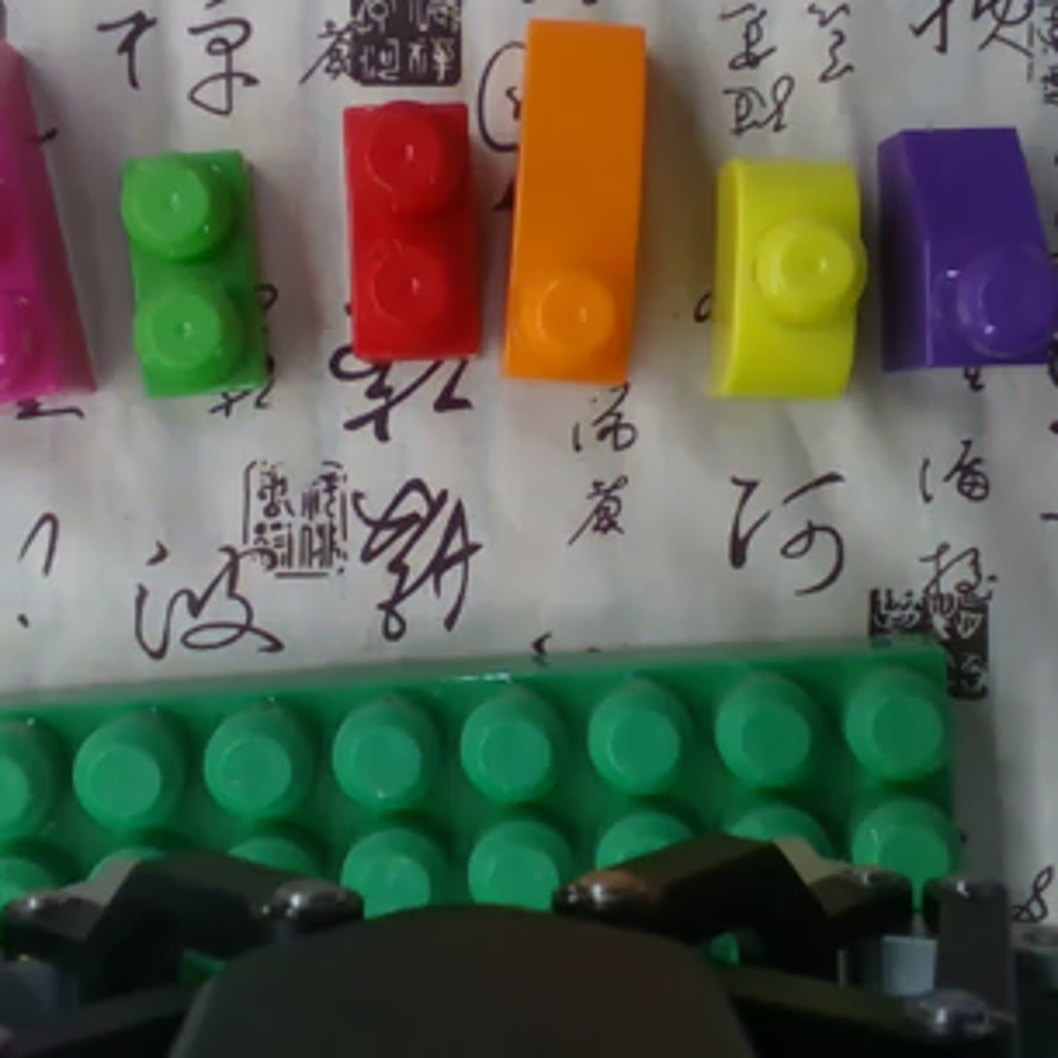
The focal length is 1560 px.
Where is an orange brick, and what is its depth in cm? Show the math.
Location: (581, 185)
Opposite edges: (518, 198), (639, 207)
Size in the image = √((639 − 518)² + (207 − 198)²) = 121 px
Real size ≈ 3.0 cm
Distance from the camera = focal length × real size / size in the image = 1560 × 3.0 / 121 = 38.7 cm
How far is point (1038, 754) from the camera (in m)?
0.425
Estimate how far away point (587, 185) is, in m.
0.388
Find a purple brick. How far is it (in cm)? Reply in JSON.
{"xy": [973, 300], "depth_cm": 37.3}
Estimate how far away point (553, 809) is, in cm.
39.7
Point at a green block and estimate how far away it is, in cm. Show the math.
Location: (185, 192)
Opposite edges: (181, 154), (206, 388)
Size in the image = √((206 − 181)² + (388 − 154)²) = 235 px
Real size ≈ 5.8 cm
Distance from the camera = focal length × real size / size in the image = 1560 × 5.8 / 235 = 38.5 cm
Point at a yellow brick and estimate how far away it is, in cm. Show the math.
Location: (789, 241)
Opposite edges: (786, 397), (795, 165)
Size in the image = √((795 − 786)² + (397 − 165)²) = 232 px
Real size ≈ 5.8 cm
Distance from the camera = focal length × real size / size in the image = 1560 × 5.8 / 232 = 39.0 cm
